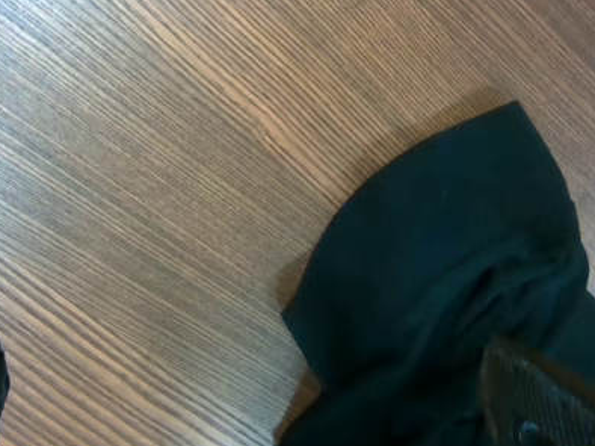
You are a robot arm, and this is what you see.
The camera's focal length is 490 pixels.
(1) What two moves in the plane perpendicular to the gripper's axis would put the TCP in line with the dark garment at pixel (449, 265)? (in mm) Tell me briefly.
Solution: It's 106 millimeters to the right and 77 millimeters down.
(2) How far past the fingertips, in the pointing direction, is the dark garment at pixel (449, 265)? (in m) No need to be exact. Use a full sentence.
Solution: To be level with the dark garment at pixel (449, 265), the gripper must still advance 0.14 meters.
